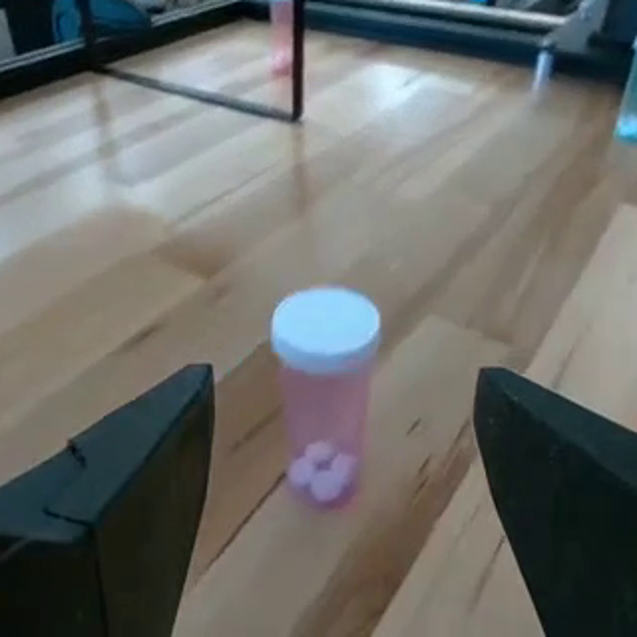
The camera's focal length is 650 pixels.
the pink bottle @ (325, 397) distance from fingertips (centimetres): 4.7
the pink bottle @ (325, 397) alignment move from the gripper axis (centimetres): left by 0.4, then down by 2.3
